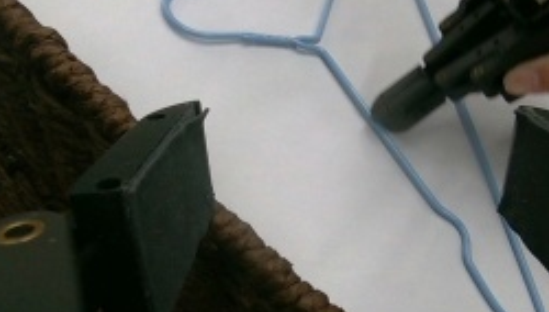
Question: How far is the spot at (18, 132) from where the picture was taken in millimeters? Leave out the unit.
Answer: 186

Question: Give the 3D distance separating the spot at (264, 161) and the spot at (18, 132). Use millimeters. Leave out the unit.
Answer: 117

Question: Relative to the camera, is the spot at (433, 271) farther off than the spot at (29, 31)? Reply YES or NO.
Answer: YES

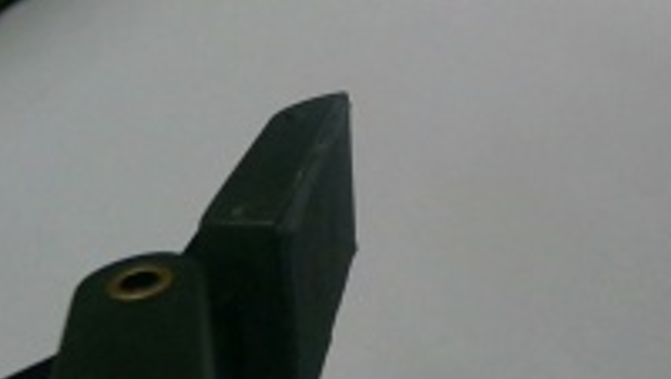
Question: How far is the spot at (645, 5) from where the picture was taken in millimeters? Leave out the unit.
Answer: 251

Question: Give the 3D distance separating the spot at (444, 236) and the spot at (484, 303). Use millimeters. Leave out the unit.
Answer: 26

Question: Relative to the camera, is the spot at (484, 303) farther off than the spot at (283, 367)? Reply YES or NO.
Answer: YES

